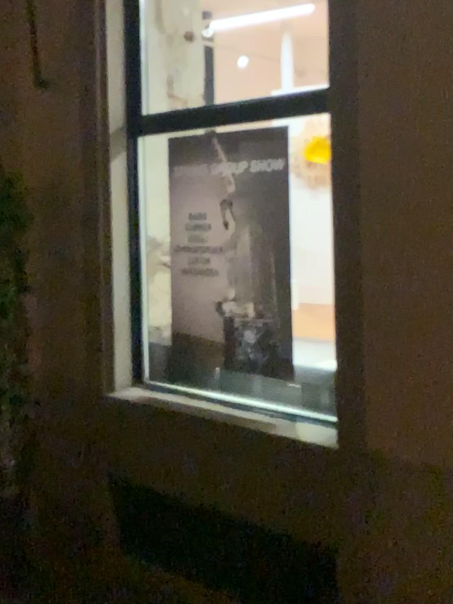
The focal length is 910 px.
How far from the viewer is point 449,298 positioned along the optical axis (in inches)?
123

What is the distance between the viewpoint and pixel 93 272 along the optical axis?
4788 millimetres

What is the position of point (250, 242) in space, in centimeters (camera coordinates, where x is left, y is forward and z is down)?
(-11, 417, -27)

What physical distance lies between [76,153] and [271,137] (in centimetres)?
126

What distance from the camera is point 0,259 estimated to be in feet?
15.1

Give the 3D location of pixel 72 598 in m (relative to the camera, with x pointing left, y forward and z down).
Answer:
(0.72, 4.40, 1.37)

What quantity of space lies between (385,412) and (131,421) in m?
1.59

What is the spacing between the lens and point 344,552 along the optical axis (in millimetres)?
3572

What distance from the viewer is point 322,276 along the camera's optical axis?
3792 mm

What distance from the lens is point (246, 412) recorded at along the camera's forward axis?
161 inches

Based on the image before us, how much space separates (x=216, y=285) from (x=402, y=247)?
127cm

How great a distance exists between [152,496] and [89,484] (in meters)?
0.38

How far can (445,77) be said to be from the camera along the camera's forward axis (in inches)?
120

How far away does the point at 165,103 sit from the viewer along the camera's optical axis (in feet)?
15.3

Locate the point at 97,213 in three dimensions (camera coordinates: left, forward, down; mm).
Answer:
(666, 4692, -459)

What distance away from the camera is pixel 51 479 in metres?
4.85
